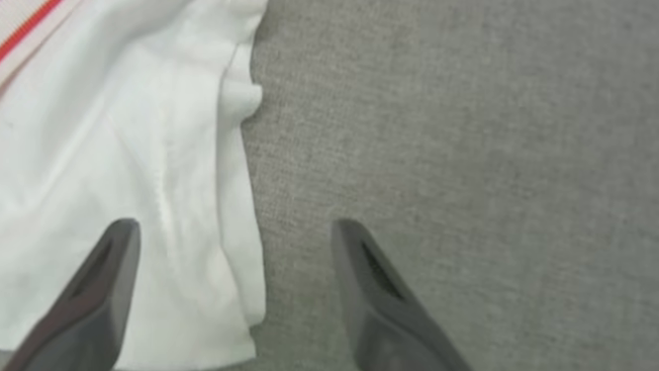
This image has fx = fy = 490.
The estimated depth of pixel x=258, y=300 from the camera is 0.14 metres.
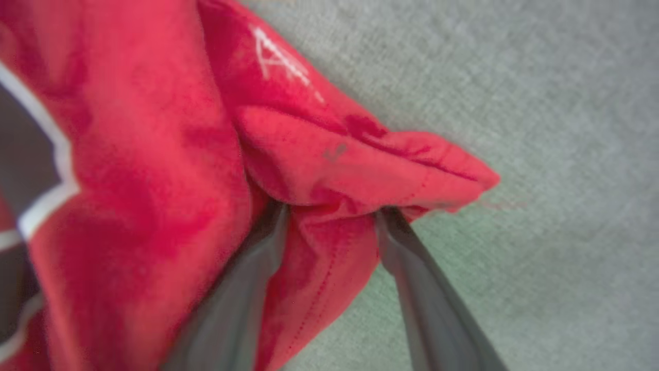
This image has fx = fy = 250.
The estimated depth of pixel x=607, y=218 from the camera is 0.08 metres.
